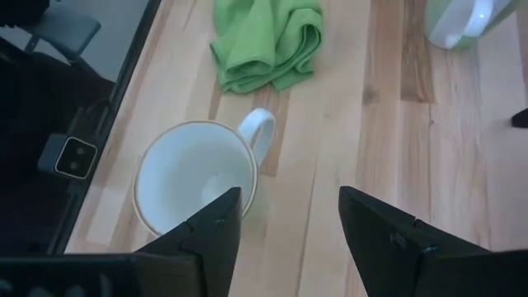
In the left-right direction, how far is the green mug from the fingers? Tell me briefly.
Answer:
Looks like 18.7 centimeters right.
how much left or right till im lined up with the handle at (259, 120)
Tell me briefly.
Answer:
About 1.5 centimeters left, I think.
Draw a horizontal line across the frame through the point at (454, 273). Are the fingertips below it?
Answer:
No.
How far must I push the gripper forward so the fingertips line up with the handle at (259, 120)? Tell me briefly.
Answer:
Around 12.0 centimeters forward.
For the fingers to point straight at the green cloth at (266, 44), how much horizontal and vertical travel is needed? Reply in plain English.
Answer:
Needs 0.8 centimeters left and 6.2 centimeters up to point at the green cloth.
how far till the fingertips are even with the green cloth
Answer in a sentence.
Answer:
I'd say 24.6 centimeters.
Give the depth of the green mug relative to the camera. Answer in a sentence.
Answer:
Its depth is about 26.7 centimeters.
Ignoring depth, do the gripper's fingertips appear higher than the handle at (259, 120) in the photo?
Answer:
No.
